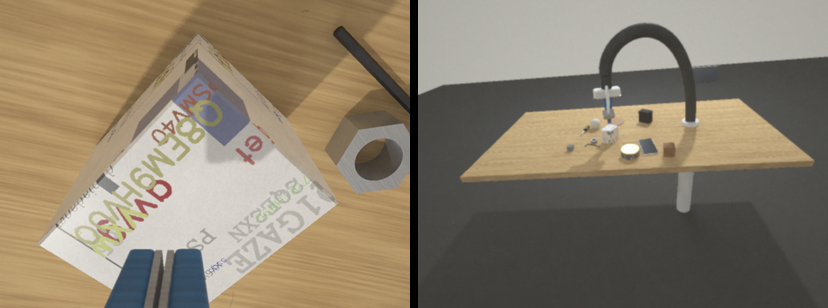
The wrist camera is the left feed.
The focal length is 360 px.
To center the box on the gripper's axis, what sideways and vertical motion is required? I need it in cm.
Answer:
The offset is 0.4 centimetres right and 0.8 centimetres up.
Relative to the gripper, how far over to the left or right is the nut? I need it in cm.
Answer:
Around 9.0 centimetres right.
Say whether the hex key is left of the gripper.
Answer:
No
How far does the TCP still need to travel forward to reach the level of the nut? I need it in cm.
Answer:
Still 9.4 centimetres.
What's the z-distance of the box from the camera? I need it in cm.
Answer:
Looks like 10.0 centimetres.
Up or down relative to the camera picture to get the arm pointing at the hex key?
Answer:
It's up.
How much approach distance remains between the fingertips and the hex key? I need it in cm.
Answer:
That'd be 9.7 centimetres.
